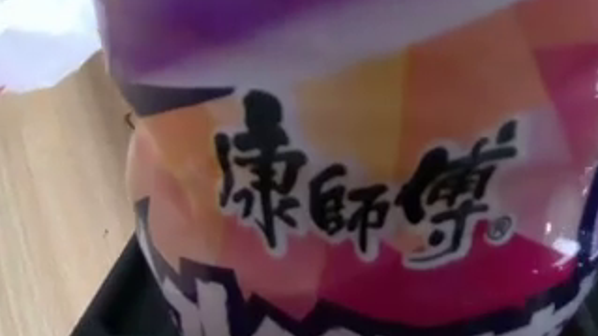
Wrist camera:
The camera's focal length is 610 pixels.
The depth of point <4, 331> is 266 mm.
The depth of point <29, 152> is 352 mm.
The depth of point <270, 293> is 66 mm.
The depth of point <164, 166> is 65 mm.
The depth of point <195, 199> is 64 mm.
The depth of point <30, 0> is 308 mm.
